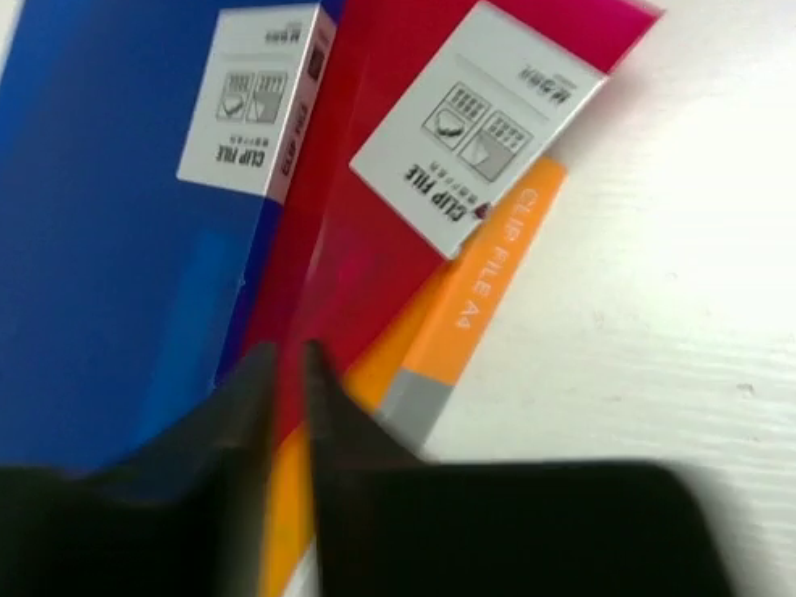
**Question:** To measure how far the white label located at (498,92) is from the gripper, holding the tape's zero end at the white label located at (498,92), which way would the tape run as seen from the camera, left or right? Answer in JSON.
**Answer:** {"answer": "left"}

**Question:** If each object's y is its pixel distance from the top edge of the image, which is nearer zero, the red notebook located at (347,265) or the white label located at (498,92)? Answer in JSON.
**Answer:** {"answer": "the white label"}

